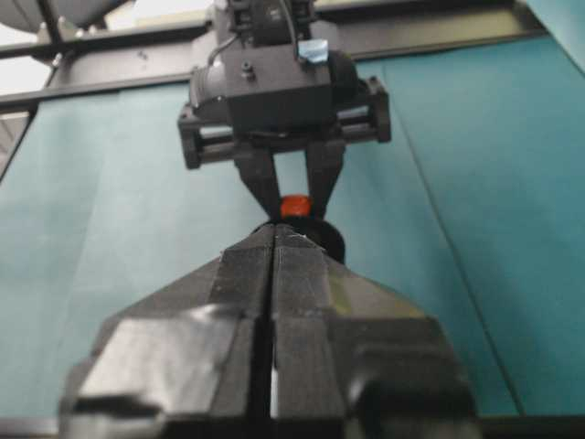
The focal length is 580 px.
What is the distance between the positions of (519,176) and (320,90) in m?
0.323

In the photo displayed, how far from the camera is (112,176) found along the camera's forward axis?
0.635 metres

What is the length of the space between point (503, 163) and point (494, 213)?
0.284 feet

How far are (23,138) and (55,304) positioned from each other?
32.7 cm

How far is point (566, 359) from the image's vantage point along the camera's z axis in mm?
406

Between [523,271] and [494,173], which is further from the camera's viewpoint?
[494,173]

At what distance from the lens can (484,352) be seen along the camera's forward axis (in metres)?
0.418

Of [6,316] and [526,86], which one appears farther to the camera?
[526,86]

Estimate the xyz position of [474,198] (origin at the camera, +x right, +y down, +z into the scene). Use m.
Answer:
(0.165, -0.047, 0.553)

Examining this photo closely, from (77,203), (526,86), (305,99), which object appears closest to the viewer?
(305,99)

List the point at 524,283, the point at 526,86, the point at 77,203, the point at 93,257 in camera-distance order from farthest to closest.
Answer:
the point at 526,86 > the point at 77,203 > the point at 93,257 > the point at 524,283

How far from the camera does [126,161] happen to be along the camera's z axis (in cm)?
65.6

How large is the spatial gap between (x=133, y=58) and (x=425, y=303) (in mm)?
646

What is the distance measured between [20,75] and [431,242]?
0.732 meters

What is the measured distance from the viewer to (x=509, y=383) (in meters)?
0.398

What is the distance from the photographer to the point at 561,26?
0.791 meters

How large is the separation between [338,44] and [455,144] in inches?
11.26

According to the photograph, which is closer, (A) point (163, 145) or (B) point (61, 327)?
(B) point (61, 327)

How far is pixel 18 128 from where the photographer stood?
792mm

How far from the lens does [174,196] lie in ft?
1.958

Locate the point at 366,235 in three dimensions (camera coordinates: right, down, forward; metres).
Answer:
(0.057, -0.010, 0.525)

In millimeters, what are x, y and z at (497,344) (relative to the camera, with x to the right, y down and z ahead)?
(143, 73, 422)

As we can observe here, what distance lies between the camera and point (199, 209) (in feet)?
1.890
